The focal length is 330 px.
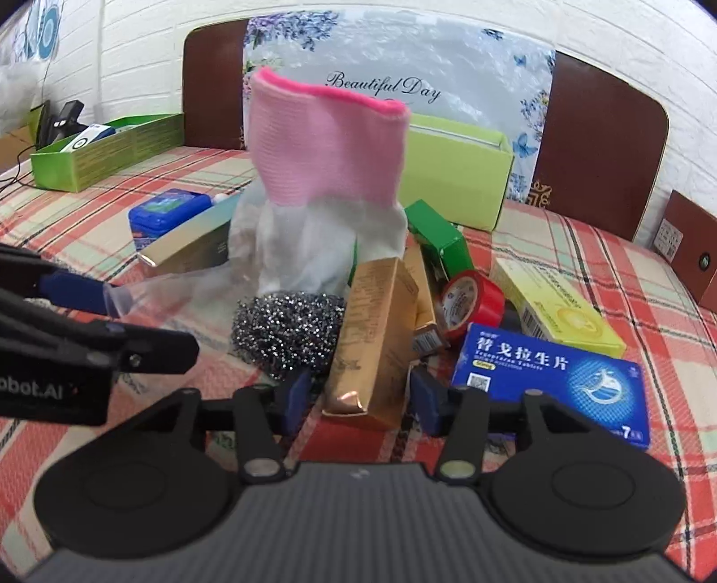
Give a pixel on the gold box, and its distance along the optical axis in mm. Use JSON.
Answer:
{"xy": [373, 341], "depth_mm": 142}

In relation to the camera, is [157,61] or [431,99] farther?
[157,61]

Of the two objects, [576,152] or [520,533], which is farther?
[576,152]

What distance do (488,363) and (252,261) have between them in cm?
13.4

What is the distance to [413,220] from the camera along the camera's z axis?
8.93 inches

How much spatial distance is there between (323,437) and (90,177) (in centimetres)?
53.3

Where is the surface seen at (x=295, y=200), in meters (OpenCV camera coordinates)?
(-0.029, -0.041, 0.146)

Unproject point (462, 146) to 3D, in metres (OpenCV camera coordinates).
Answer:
(0.099, -0.138, 0.287)

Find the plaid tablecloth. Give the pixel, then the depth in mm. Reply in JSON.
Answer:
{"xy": [606, 251], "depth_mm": 337}

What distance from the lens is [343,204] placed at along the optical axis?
6.11 inches

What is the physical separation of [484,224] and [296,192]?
246 millimetres

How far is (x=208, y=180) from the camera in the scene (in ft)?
1.30

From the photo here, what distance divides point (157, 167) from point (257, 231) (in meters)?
0.43

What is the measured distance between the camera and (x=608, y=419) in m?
0.12

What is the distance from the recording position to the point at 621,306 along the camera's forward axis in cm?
25.6

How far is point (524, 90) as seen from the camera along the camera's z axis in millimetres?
357

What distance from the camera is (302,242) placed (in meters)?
0.16

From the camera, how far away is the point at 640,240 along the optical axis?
402mm
